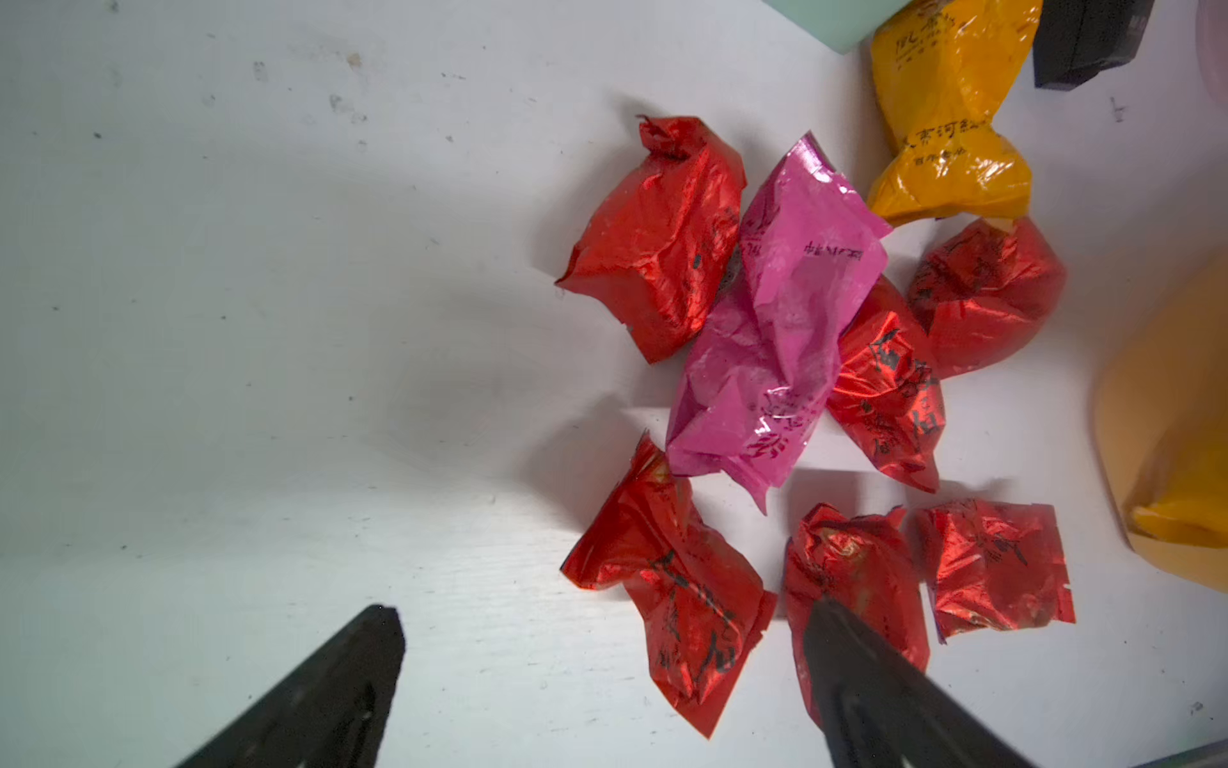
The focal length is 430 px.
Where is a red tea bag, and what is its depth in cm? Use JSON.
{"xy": [884, 404], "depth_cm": 18.2}
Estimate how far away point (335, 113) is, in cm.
14.1
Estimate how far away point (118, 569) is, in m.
0.13
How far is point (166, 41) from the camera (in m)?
0.13
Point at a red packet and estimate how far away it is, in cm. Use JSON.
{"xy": [654, 249], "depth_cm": 14.2}
